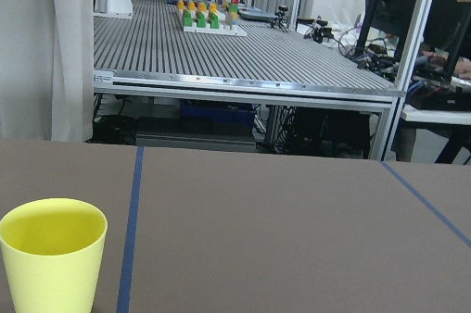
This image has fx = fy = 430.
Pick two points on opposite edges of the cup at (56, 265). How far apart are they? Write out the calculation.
Actual size ≈ 6.7 cm
Edge pixels: (7, 276), (101, 257)
Apparent size = √((101 - 7)² + (276 - 257)²) = 96 px
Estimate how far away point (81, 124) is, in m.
1.159
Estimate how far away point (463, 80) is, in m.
1.565
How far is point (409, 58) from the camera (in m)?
1.287
